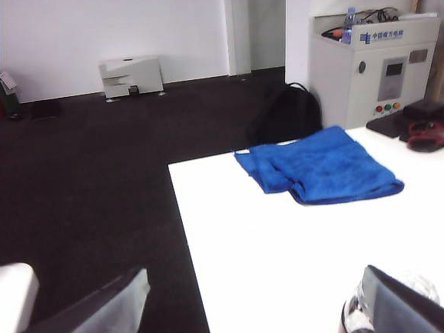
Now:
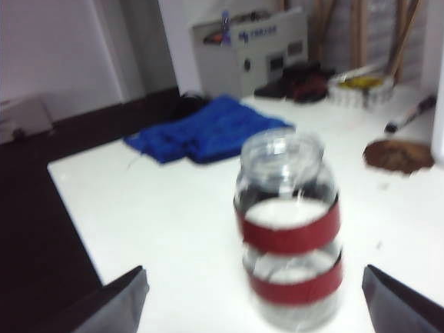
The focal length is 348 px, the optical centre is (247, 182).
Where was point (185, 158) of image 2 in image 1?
[288, 192]
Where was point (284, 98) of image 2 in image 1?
[397, 139]
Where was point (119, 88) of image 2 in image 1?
[228, 61]
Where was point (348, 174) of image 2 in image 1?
out of view
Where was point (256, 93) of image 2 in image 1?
[368, 126]
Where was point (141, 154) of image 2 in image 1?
[249, 175]
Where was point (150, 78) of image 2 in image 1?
[258, 55]
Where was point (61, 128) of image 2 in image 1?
[170, 91]
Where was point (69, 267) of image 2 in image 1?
[157, 226]
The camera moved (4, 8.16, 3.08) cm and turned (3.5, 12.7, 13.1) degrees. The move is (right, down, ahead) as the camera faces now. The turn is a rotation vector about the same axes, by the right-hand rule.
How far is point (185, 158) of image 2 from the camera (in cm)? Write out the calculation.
In image 1: (288, 192)
Lens distortion: small
Without the rotation = (288, 192) rotated by (-3.5, -12.7, -13.1) degrees = (215, 212)
Shift in y = 212 − 158 = 54 px
Pixels from centre = 212 − 182 = 30 px
Depth = (focal length × move down − pixels from centre × move ahead) ÷ shift = (348 × 8.16 − 30 × 3.08) ÷ 54 = (2839.68 − 92.4) ÷ 54 = 2747.28 ÷ 54 = 50.9 cm
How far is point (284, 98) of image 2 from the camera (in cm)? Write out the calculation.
In image 1: (397, 139)
Lens distortion: small
Without the rotation = (397, 139) rotated by (-3.5, -12.7, -13.1) degrees = (302, 140)
Shift in y = 140 − 98 = 42 px
Pixels from centre = 140 − 182 = -42 px
Depth = (focal length × move down − pixels from centre × move ahead) ÷ shift = (348 × 8.16 − (-42) × 3.08) ÷ 42 = (2839.68 − (-129.36)) ÷ 42 = 2969.04 ÷ 42 = 70.7 cm
